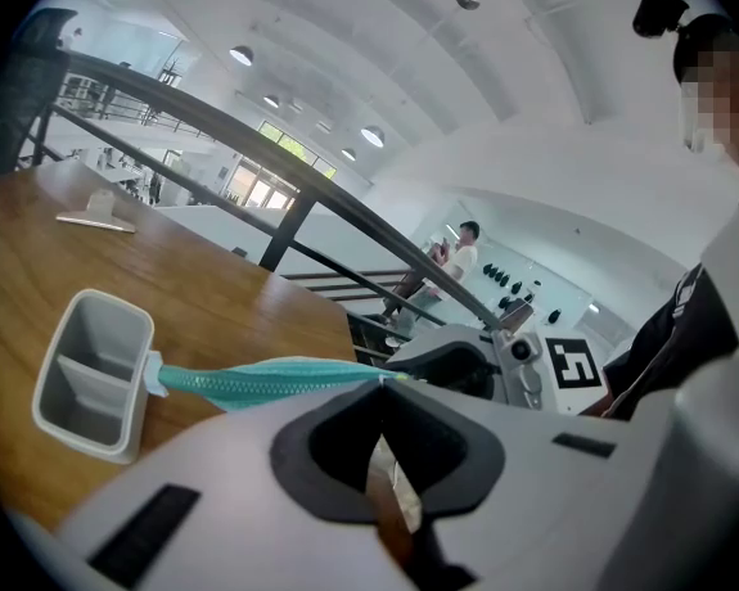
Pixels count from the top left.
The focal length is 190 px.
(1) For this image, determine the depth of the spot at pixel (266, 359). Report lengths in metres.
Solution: about 0.295 m
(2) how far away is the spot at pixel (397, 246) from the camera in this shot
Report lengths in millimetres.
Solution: about 669 mm
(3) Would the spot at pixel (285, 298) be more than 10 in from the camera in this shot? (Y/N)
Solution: Y
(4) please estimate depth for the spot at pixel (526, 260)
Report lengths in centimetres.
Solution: about 295.4 cm
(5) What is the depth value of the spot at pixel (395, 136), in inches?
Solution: about 166.5 in
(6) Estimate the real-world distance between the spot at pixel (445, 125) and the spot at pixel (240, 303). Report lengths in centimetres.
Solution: about 478.1 cm
